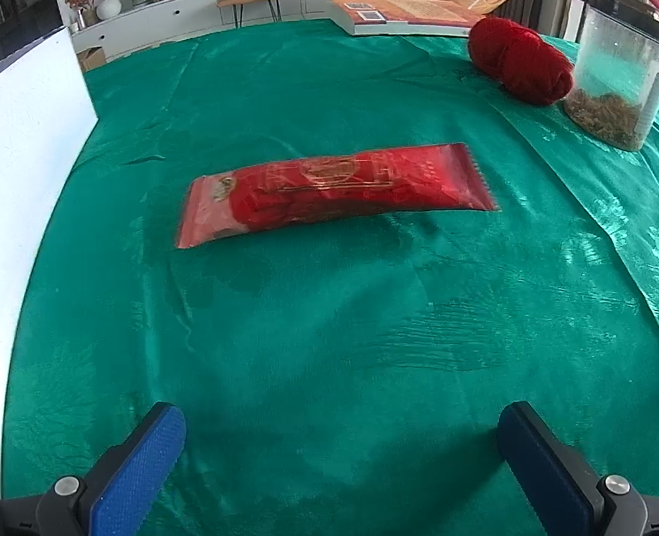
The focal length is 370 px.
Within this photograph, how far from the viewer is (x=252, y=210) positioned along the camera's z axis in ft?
0.466

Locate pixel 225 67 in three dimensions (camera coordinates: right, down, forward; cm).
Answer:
(-9.8, -19.1, 30.5)

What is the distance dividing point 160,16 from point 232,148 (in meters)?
2.661

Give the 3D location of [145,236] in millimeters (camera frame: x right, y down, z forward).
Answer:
(-87, -16, 161)

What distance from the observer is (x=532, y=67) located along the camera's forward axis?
0.228 metres

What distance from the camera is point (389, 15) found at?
358 mm

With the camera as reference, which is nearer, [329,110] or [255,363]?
[255,363]

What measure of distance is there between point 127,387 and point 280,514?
0.228 ft

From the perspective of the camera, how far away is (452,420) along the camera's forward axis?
104 millimetres

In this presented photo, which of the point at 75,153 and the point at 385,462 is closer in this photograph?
the point at 385,462

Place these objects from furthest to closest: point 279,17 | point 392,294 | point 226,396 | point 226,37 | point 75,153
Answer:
point 279,17 → point 226,37 → point 75,153 → point 392,294 → point 226,396

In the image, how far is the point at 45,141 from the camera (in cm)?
17.3

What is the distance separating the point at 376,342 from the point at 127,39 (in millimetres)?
2897

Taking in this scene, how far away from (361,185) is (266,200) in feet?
0.121

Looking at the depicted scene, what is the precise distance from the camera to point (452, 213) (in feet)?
0.535

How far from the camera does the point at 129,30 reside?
194.2cm

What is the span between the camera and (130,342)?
12.4 centimetres

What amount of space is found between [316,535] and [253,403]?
0.045 metres

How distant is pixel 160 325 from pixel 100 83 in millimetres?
376

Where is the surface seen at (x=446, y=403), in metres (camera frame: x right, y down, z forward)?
(0.037, 0.042, 0.108)

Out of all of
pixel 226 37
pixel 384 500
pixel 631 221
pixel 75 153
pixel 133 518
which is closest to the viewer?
pixel 133 518

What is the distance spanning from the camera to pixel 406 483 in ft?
0.302

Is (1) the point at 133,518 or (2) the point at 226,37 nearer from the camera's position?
(1) the point at 133,518
